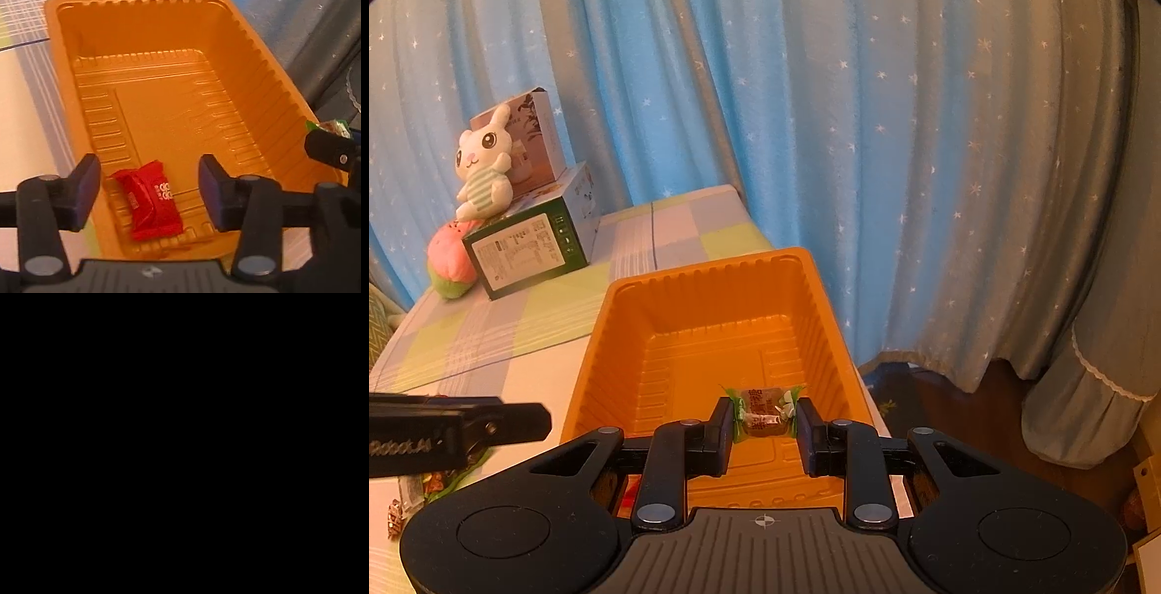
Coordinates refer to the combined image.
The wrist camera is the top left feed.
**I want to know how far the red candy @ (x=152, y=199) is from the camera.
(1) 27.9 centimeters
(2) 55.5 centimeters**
1

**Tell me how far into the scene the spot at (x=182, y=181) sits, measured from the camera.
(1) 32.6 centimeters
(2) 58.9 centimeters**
1

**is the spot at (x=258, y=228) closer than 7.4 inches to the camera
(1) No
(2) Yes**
2

